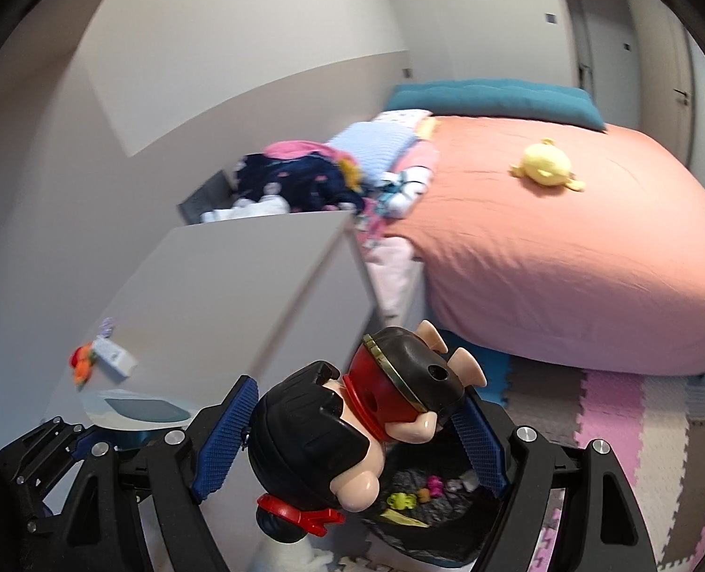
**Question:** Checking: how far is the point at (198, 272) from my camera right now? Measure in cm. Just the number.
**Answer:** 39.6

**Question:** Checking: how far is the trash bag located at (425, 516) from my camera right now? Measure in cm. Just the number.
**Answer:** 60.2

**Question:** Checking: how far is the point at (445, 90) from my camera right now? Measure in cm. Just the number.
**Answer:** 142.7

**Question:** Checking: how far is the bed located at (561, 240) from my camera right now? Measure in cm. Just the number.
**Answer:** 60.3

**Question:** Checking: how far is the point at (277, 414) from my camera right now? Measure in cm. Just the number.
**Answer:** 8.3

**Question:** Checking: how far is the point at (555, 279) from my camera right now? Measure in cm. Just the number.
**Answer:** 59.3

